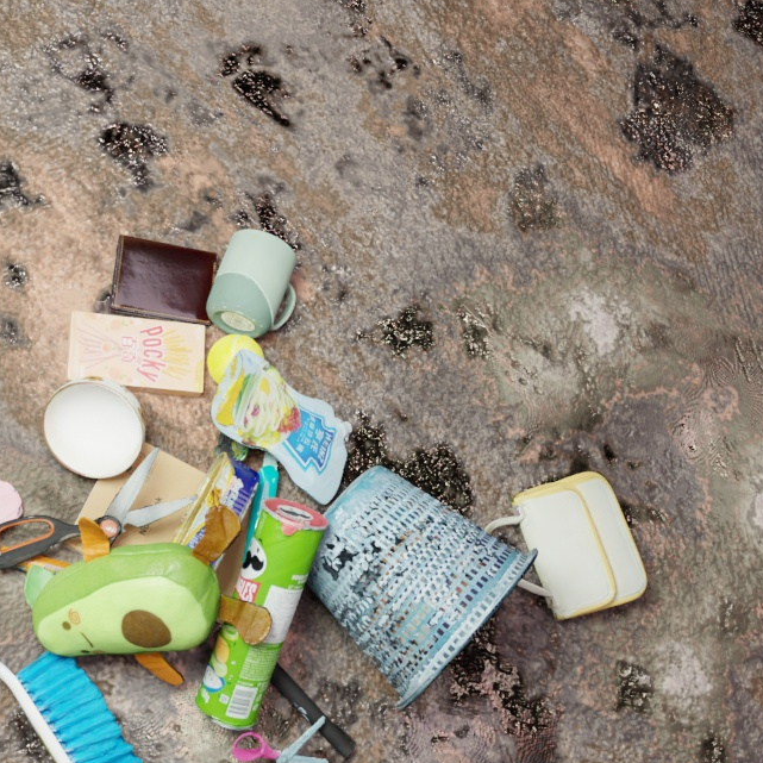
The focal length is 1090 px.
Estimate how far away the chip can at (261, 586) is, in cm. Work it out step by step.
Opposite edges: (301, 503), (223, 727)
Physical size parallel to the image plane ≈ 24.6 cm
Apparent size = √((301 − 223)² + (727 − 503)²) = 237 px
Distance from the camera = focal length × physical size / apparent size = 1090 × 24.6 / 237 = 113.1 cm
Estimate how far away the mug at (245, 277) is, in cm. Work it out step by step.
Opposite edges: (251, 229), (252, 338)
Physical size parallel to the image plane ≈ 13.0 cm
Apparent size = √((252 − 251)² + (338 − 229)²) = 109 px
Distance from the camera = focal length × physical size / apparent size = 1090 × 13.0 / 109 = 130.0 cm
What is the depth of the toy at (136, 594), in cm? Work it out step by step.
Opposite edges: (31, 613), (269, 614)
Physical size parallel to the image plane ≈ 23.6 cm
Apparent size = √((269 − 31)² + (614 − 613)²) = 238 px
Distance from the camera = focal length × physical size / apparent size = 1090 × 23.6 / 238 = 108.1 cm
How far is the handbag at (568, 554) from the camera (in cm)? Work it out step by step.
Opposite edges: (538, 485), (591, 612)
Physical size parallel to the image plane ≈ 16.6 cm
Apparent size = √((591 − 538)² + (612 − 485)²) = 138 px
Distance from the camera = focal length × physical size / apparent size = 1090 × 16.6 / 138 = 131.1 cm
